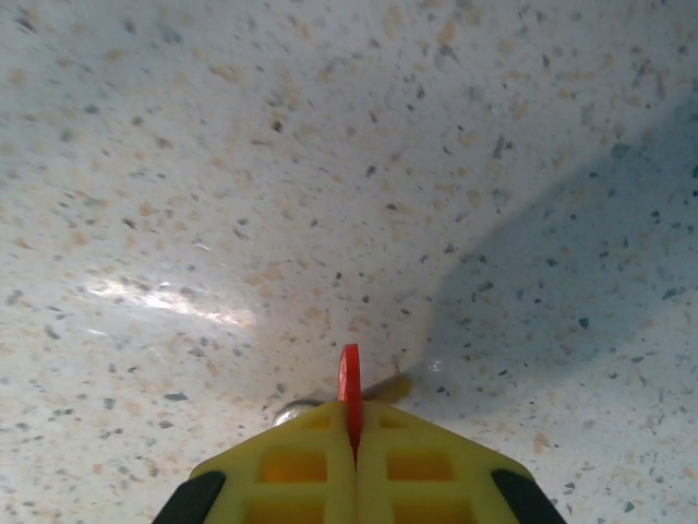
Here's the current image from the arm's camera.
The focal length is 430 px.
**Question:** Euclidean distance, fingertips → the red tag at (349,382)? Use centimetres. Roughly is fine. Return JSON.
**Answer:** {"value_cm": 1}

